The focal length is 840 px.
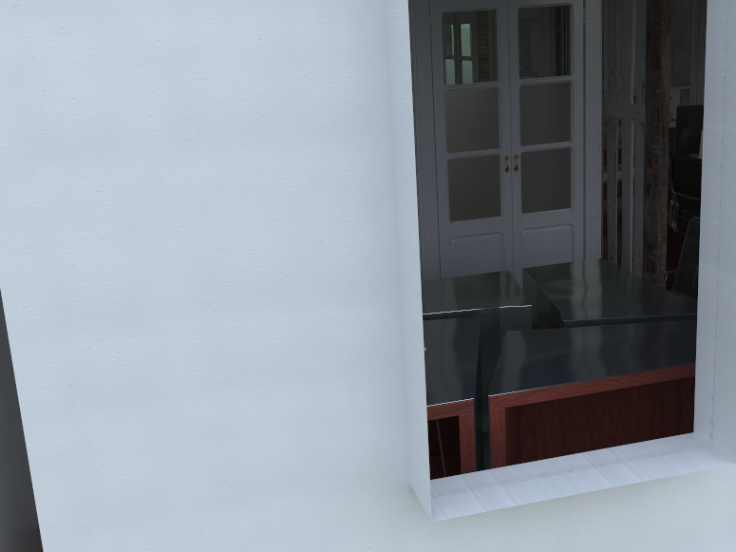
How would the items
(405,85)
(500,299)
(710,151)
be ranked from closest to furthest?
(405,85) → (710,151) → (500,299)

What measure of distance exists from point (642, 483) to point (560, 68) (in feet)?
10.9

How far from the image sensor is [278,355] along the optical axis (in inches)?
92.0

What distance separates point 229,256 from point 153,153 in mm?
336

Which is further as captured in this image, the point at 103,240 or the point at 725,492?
the point at 725,492

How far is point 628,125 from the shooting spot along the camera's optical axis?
571 cm

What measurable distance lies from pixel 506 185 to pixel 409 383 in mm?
3311

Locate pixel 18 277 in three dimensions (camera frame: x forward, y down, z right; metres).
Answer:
(2.11, 0.00, -0.88)

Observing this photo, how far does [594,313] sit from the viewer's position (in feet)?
12.9

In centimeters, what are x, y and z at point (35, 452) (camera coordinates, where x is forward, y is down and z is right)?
(224, 47, -88)

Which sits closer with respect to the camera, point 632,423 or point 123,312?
point 123,312

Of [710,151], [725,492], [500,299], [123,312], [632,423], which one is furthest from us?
[500,299]

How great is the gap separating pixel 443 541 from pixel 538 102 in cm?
349

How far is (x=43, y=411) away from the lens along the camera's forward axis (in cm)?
222

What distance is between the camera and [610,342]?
3.57 meters

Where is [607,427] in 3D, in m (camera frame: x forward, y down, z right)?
(3.84, 0.67, 1.07)

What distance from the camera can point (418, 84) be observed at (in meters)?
5.15

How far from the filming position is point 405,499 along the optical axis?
101 inches

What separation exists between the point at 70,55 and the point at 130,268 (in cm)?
55

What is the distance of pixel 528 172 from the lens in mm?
5515

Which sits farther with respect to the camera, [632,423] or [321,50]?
[632,423]

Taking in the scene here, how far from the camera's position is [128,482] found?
2329 mm

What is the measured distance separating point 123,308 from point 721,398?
1.76 meters
